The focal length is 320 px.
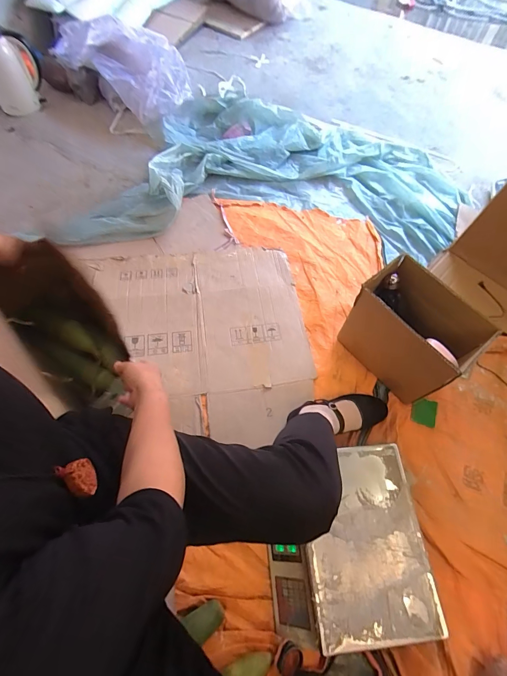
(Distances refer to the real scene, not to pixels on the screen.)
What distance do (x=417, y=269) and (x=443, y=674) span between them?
31.82 inches

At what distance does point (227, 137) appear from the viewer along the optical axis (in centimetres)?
131.2

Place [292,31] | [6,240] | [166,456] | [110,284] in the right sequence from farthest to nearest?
[292,31], [110,284], [6,240], [166,456]

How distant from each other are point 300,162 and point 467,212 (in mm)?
653

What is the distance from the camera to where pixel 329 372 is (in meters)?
0.894

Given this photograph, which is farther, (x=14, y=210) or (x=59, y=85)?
(x=59, y=85)

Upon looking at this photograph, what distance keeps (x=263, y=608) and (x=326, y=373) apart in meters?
0.539

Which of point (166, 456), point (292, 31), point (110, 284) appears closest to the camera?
point (166, 456)

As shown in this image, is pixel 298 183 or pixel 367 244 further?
pixel 298 183

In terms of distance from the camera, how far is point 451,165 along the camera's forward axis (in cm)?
135.4

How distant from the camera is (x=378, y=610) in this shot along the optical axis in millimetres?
590

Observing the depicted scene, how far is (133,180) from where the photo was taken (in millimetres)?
1250

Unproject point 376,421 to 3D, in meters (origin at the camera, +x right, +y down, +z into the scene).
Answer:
(0.301, 0.203, 0.792)

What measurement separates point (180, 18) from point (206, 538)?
2.479 meters

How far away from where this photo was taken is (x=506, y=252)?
0.960m

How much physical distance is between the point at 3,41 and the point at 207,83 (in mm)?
812

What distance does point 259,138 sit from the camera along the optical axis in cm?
132.1

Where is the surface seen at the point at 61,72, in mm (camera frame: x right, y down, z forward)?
(-852, -1174, 1436)

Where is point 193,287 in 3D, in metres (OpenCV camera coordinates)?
(-0.184, -0.154, 0.998)

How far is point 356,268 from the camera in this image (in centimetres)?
108.6

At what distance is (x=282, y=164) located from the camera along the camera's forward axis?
1298mm

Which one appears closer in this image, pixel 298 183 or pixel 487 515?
pixel 487 515

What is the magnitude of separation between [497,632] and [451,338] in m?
0.609
